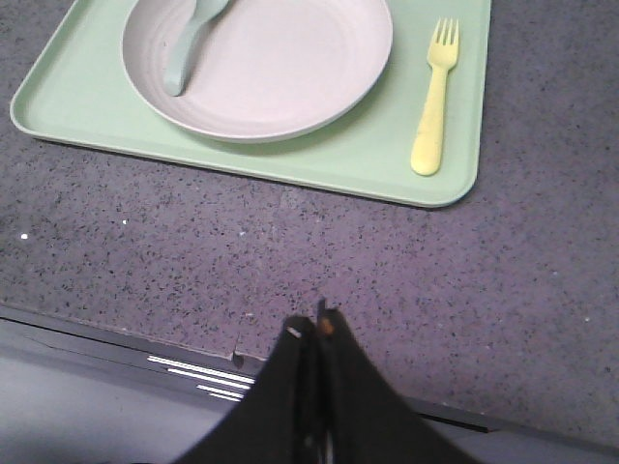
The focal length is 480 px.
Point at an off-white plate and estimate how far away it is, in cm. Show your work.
Location: (284, 67)
Edge pixels: (126, 71), (381, 71)
Size in the image = 381 - 126 = 255 px
Actual size ≈ 20.2 cm
Depth = focal length · actual size / size in the image = 480 · 20.2 / 255 = 38.0 cm
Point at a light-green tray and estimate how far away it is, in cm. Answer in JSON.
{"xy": [75, 99], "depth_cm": 40.7}
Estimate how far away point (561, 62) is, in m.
0.41
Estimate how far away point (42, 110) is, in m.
0.40
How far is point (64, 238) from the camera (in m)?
0.35
